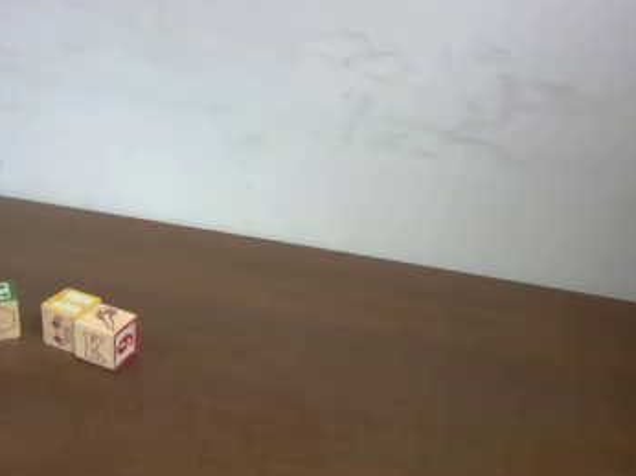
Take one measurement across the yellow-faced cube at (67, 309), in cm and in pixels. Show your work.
Real size ~ 4.2 cm
Endpoints: (48, 344), (78, 291)
Size in pixels = sqrt((78 - 48)**2 + (344 - 291)**2) = 61 px
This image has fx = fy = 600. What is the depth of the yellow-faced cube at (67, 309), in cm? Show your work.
Depth = focal length * real size / size in pixels = 600 * 4.2 / 61 = 41.3 cm
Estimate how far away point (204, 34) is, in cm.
54.0
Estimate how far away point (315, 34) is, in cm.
53.1
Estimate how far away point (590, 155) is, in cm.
56.1
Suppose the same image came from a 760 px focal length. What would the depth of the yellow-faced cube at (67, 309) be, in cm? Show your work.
Depth = focal length * real size / size in pixels = 760 * 4.2 / 61 = 52.3 cm
